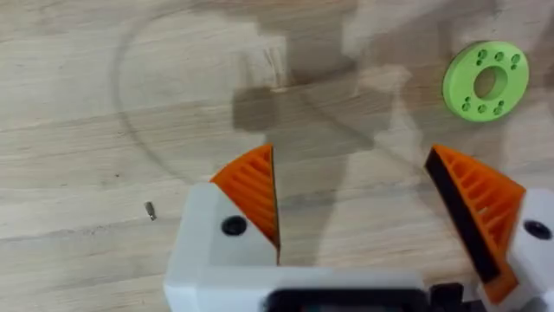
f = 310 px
- Please tell me the depth of point x=164, y=246 as seen from the camera. Reply in plain English.
- 420 millimeters from the camera.
- Based on this photo, what's the distance between point x=164, y=246 and point x=281, y=167? Reply in plain English.
- That's roughly 189 millimeters.
- what depth is point x=336, y=122 at
Reply in plain English.
- The camera is 380 millimeters from point x=336, y=122.
